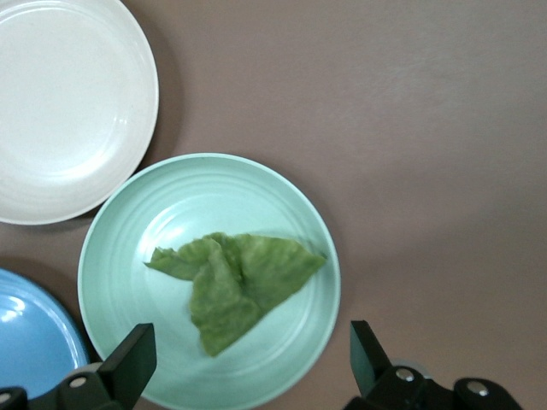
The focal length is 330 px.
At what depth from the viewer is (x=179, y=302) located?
26.3cm

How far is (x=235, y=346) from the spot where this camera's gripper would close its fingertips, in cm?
11.1

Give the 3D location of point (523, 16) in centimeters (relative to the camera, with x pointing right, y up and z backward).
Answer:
(19.9, 15.2, -26.4)

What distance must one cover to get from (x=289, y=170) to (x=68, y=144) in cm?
17.9

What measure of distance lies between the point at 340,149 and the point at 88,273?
21.6 cm

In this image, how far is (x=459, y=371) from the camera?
0.878 ft

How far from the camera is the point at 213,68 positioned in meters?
0.269

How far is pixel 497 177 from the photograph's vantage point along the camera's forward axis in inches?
10.45

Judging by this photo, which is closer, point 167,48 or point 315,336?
point 315,336

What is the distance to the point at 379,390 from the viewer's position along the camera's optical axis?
0.315ft

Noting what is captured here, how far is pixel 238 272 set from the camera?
0.252 metres

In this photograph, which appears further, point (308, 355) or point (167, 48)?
point (167, 48)

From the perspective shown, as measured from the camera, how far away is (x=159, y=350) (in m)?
0.260

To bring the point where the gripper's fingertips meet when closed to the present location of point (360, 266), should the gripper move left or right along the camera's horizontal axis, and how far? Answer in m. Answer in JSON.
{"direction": "right", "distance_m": 0.079}

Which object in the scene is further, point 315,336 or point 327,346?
point 327,346

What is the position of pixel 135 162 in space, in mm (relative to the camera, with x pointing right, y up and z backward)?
(-104, 32, -244)

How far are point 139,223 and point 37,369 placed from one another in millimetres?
147

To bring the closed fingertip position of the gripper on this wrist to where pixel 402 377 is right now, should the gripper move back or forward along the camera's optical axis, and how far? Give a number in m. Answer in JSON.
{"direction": "back", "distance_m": 0.061}

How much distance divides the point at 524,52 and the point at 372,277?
21.9cm

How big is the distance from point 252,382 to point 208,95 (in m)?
0.230

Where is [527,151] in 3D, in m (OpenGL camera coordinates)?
(0.204, 0.044, -0.265)

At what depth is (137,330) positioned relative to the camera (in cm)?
13.9

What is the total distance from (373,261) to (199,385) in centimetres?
16.8

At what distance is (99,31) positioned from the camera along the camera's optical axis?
26.0cm

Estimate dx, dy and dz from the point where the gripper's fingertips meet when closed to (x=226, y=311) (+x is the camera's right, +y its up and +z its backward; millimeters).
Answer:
(-26, -19, -83)
